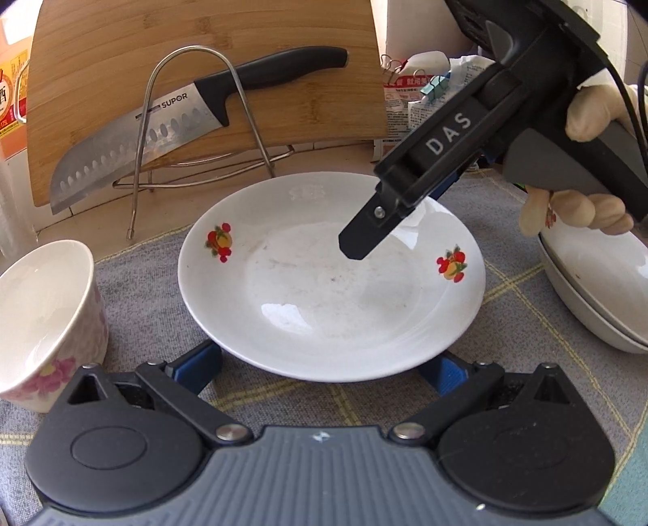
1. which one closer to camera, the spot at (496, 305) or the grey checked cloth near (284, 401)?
The grey checked cloth near (284, 401).
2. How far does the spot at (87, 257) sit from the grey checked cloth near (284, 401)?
0.128 m.
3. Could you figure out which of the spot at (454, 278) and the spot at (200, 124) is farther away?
The spot at (200, 124).
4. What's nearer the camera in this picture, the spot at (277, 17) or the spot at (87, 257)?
The spot at (87, 257).
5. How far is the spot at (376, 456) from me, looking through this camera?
0.053 m.
